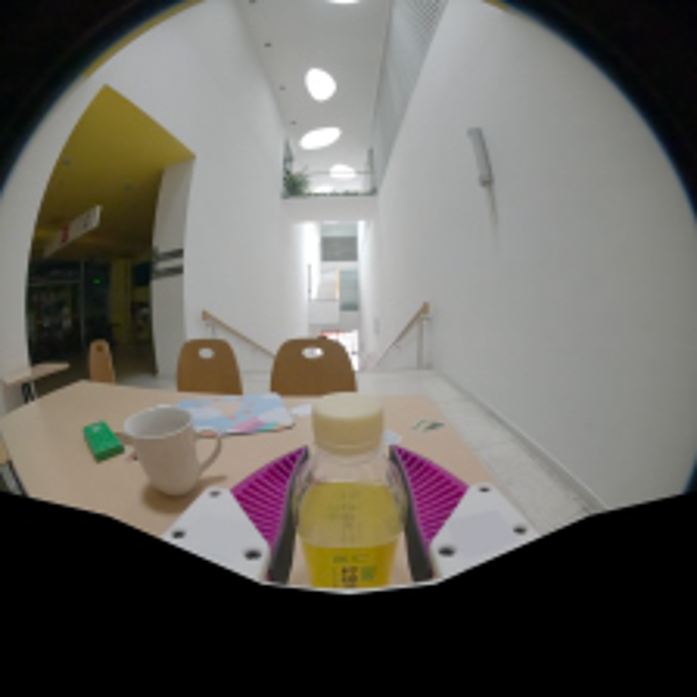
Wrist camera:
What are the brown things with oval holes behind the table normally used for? Sitting on
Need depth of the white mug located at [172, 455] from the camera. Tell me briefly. Roughly 23.0cm from the viewpoint.
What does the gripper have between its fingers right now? It has a clear bottle of yellow liquid with a cream-coloured cap between its purple fingers.
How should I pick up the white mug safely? Lift it gently by its handle and keep it upright in case there is liquid inside.
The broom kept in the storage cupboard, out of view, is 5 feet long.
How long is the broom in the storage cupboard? 5 feet
